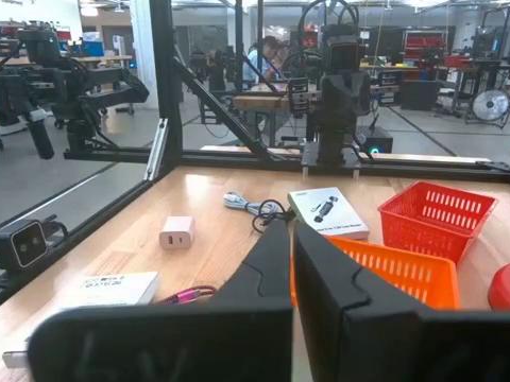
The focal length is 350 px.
If something struck the white power adapter on its left as seen in the photo, would the white power adapter move toward the middle or the edge of the frame? The middle.
Turning the photo upside down by spinning it 180 degrees, on which side would the white power adapter appear, left or right? Right.
